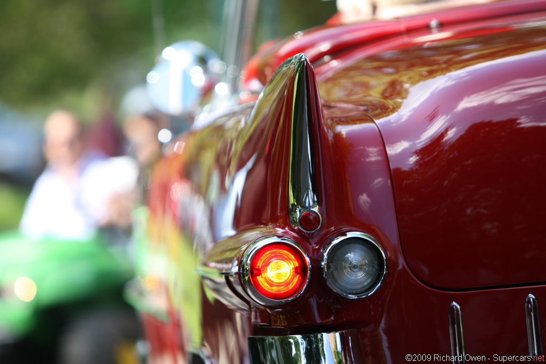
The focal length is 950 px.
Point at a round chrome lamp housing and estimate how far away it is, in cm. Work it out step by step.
Pixel: (251, 265)
Opposite edges: (241, 279), (307, 256)
Size in pixels = √((307 − 241)² + (279 − 256)²) = 70 px
Real size ≈ 11.3 cm
Depth = focal length × real size / size in pixels = 950 × 11.3 / 70 = 153.4 cm
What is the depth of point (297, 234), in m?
1.543
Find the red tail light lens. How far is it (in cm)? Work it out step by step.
Pixel: (278, 271)
Opposite edges: (250, 264), (307, 277)
Size in pixels = √((307 − 250)² + (277 − 264)²) = 58 px
Real size ≈ 9.4 cm
Depth = focal length × real size / size in pixels = 950 × 9.4 / 58 = 154.0 cm
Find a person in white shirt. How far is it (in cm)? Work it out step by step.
Pixel: (71, 184)
Opposite edges: (66, 237), (75, 116)
Size in pixels = √((75 − 66)² + (237 − 116)²) = 121 px
Real size ≈ 62.2 cm
Depth = focal length × real size / size in pixels = 950 × 62.2 / 121 = 488.3 cm
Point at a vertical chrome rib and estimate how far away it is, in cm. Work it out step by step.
Pixel: (301, 143)
Opposite edges: (301, 53), (308, 230)
Size in pixels = √((308 − 301)² + (230 − 53)²) = 177 px
Real size ≈ 28.8 cm
Depth = focal length × real size / size in pixels = 950 × 28.8 / 177 = 154.6 cm
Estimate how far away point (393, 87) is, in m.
1.716
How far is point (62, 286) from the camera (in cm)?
394.7
